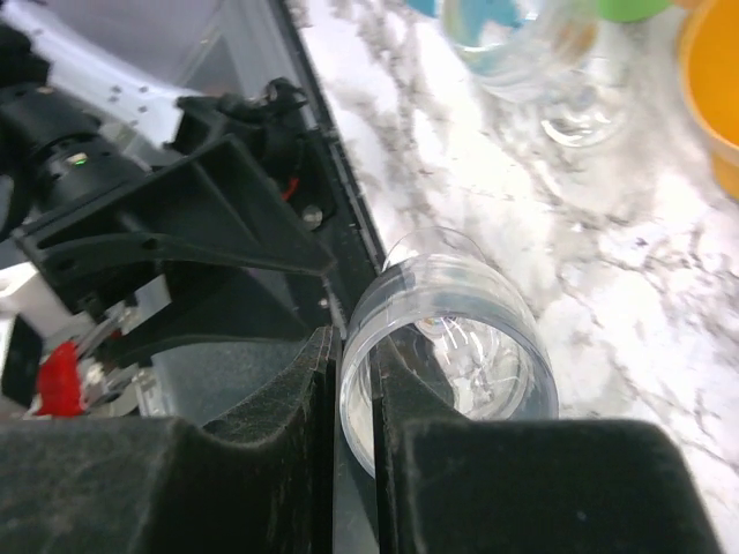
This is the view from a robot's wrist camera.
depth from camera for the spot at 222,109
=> 43.7cm
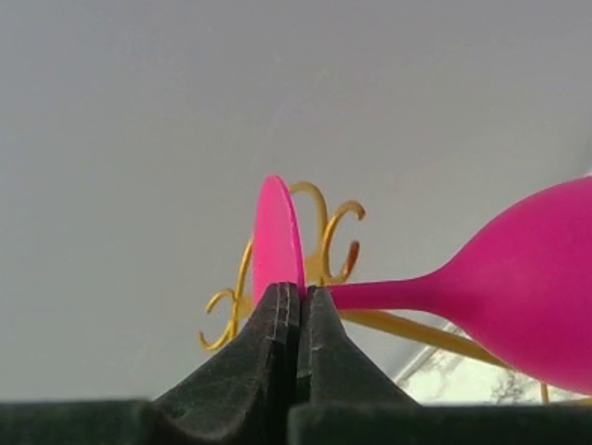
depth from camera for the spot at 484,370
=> 58.8cm
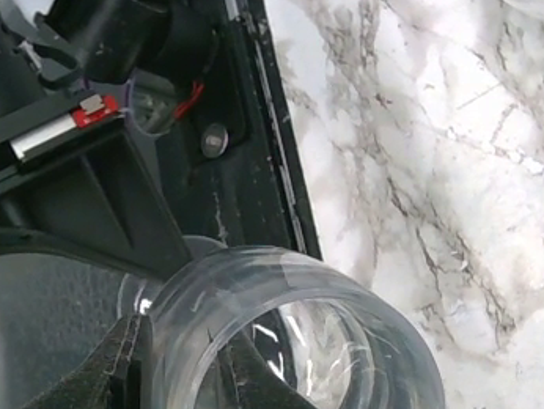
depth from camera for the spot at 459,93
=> 40.9cm
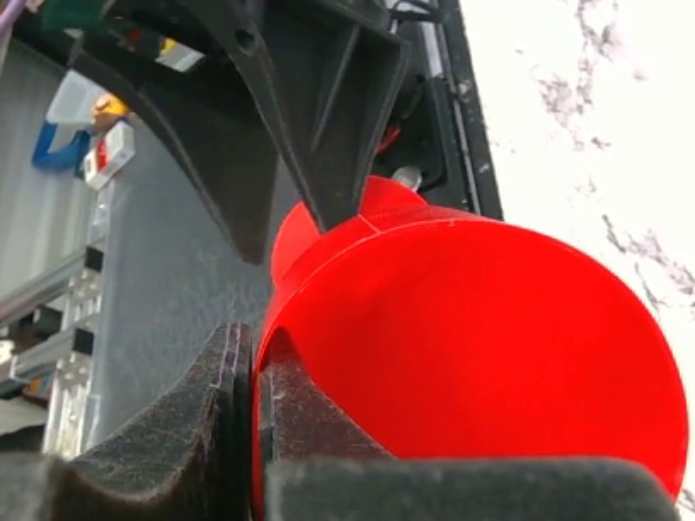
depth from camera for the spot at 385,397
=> 16.0cm
